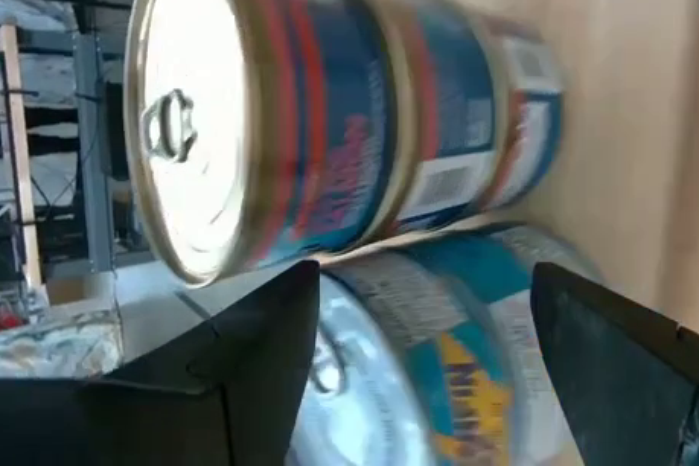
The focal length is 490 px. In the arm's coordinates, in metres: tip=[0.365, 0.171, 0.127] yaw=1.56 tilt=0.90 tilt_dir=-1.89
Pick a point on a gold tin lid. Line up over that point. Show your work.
Gold tin lid: at (191, 131)
Spot straight below the gripper: (618, 234)
Error right in the image: about -0.049 m
Error up in the image: about 0.033 m
Image right, in the arm's axes = (cos(yaw), sin(yaw)) = (cos(1.56), sin(1.56)) = (0.011, 1.000)
Image up, in the arm's axes = (-sin(yaw), cos(yaw)) = (-1.000, 0.011)
Move = error right * image right + error up * image up = -0.049 * (0.011, 1.000) + 0.033 * (-1.000, 0.011) = (-0.034, -0.049) m
New position = tip + move = (0.365, 0.171) + (-0.034, -0.049) = (0.331, 0.122) m
Distance to move = sqrt((-0.034)^2 + (-0.049)^2) = 0.060 m
Lined up already (within 0.02 m)? 0.060 >= 0.02, so no
